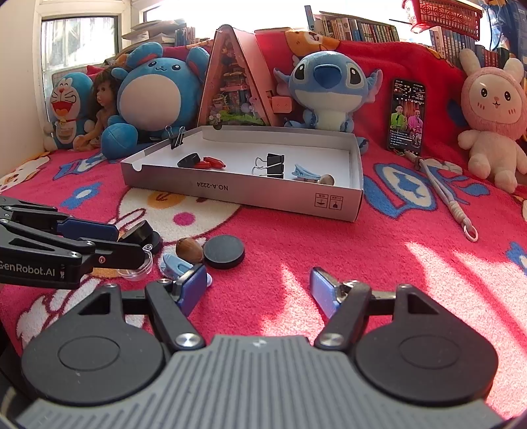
Input: To centre the black cylinder located at (140,234) in the shot, which way should the camera pan, left or right?
Output: Left
Input: To move the binder clip located at (178,140) closer to the middle of the picture, which way would it have to go, right or left?
Output: Right
Input: Swinging the camera left or right would put the black cylinder located at (140,234) farther from the centre of view. Which is it?
Output: Right
